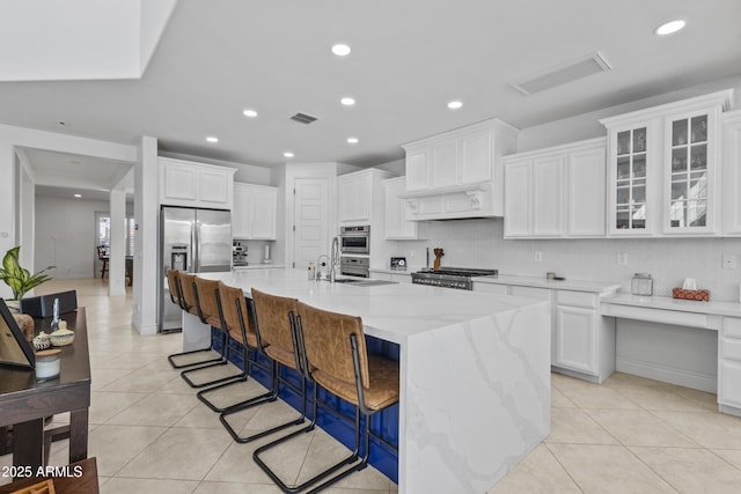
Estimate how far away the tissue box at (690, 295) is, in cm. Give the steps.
Endpoints: (671, 293), (710, 296)
Physical size ~ 31.3 cm
Apparent size = sqrt((710 - 671)**2 + (296 - 293)**2) = 39 px
Focal length ~ 370 px
Depth = focal length * physical size / apparent size = 370 * 31.3 / 39 = 296.9 cm
